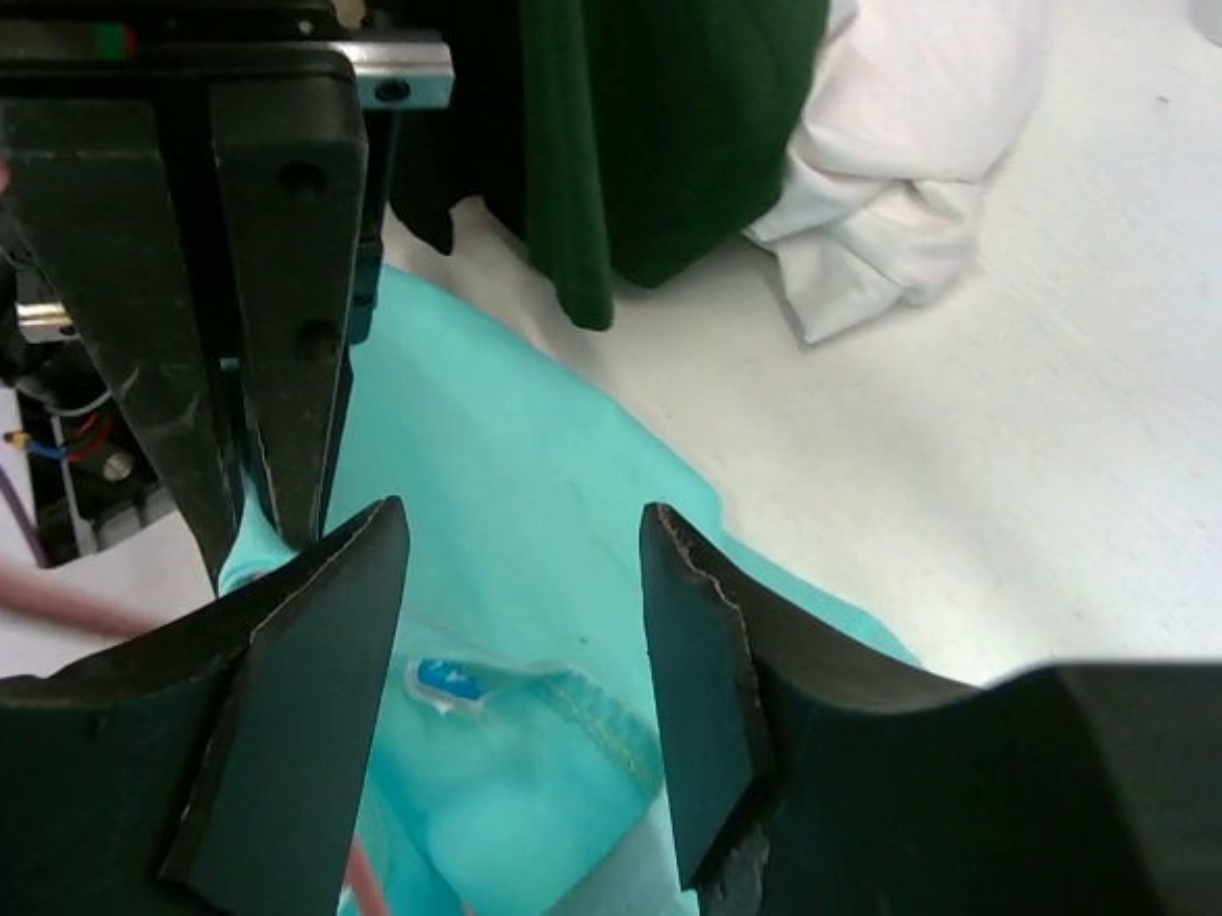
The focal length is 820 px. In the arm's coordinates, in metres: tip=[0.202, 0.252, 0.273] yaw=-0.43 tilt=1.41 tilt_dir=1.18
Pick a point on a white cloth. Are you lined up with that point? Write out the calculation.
White cloth: at (910, 125)
Spot straight below the gripper: (668, 739)
Error right in the image ≈ 0.144 m
Error up in the image ≈ 0.267 m
Image right, in the arm's axes = (cos(yaw), sin(yaw)) = (cos(-0.43), sin(-0.43)) = (0.909, -0.417)
Image up, in the arm's axes = (-sin(yaw), cos(yaw)) = (0.417, 0.909)
Move = error right × image right + error up × image up = 0.144 × (0.909, -0.417) + 0.267 × (0.417, 0.909) = (0.242, 0.183) m
Target = tip + move = (0.202, 0.252) + (0.242, 0.183) = (0.444, 0.435) m
Distance to move = √(0.242² + 0.183²) = 0.303 m
Lined up (within 0.02 m)? 0.303 ≥ 0.02, so no
